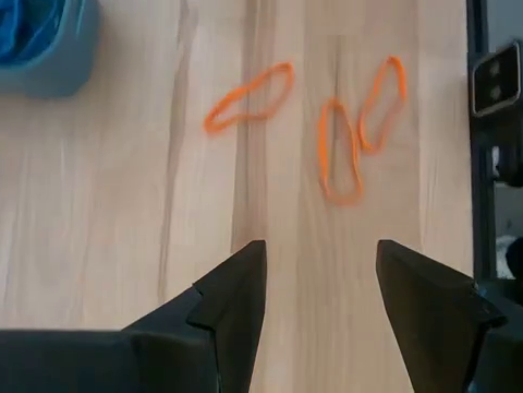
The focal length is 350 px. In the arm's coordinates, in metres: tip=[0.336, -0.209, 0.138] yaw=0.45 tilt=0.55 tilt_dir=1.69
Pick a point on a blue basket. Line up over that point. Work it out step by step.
Blue basket: at (45, 72)
Going straight down, the gripper lands at: (265, 260)
Gap right in the image ~ -0.130 m
Gap up in the image ~ 0.103 m
Image right, in the arm's axes = (cos(yaw), sin(yaw)) = (cos(0.45), sin(0.45)) = (0.900, 0.435)
Image up, in the arm's axes = (-sin(yaw), cos(yaw)) = (-0.435, 0.900)
Move = gap right * image right + gap up * image up = -0.130 * (0.900, 0.435) + 0.103 * (-0.435, 0.900) = (-0.162, 0.036) m
Target = tip + move = (0.336, -0.209) + (-0.162, 0.036) = (0.174, -0.173) m
Length of the move = sqrt((-0.162)**2 + 0.036**2) = 0.166 m
Lined up to begin with (within 0.02 m)? 0.166 >= 0.02, so no
